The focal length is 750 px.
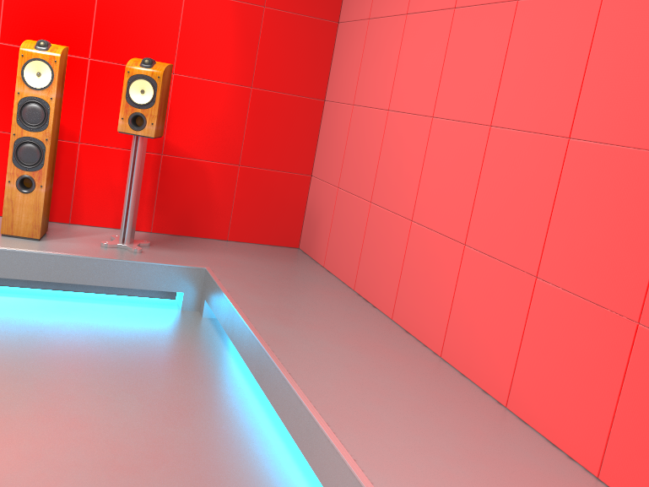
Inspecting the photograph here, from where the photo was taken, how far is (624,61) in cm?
240

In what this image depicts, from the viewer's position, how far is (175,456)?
2481mm

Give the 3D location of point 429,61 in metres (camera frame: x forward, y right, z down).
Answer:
(3.62, 0.50, -0.88)

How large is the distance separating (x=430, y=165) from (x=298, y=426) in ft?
4.94

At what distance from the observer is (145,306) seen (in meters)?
4.01

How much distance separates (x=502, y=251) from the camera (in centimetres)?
291

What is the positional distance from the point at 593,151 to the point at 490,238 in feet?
2.02

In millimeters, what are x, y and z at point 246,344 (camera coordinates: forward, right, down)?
(3173, -330, 430)

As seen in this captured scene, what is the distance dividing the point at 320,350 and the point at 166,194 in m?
2.05

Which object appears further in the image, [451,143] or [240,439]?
[451,143]

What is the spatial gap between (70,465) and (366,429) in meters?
0.93

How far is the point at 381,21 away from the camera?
419 centimetres

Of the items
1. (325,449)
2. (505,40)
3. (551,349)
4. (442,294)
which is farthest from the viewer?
(442,294)

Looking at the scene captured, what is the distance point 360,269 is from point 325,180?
861mm

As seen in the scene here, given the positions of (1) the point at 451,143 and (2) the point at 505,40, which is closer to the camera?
(2) the point at 505,40

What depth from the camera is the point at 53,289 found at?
13.1 ft

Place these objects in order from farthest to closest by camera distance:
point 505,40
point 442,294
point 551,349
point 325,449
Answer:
point 442,294, point 505,40, point 551,349, point 325,449

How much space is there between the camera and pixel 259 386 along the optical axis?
320 cm

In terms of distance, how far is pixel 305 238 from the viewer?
496 cm

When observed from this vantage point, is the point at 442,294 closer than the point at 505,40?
No

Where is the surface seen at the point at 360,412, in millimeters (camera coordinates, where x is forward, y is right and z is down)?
(2496, 120, 560)

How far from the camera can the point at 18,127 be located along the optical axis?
12.6ft

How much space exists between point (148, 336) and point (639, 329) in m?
2.22
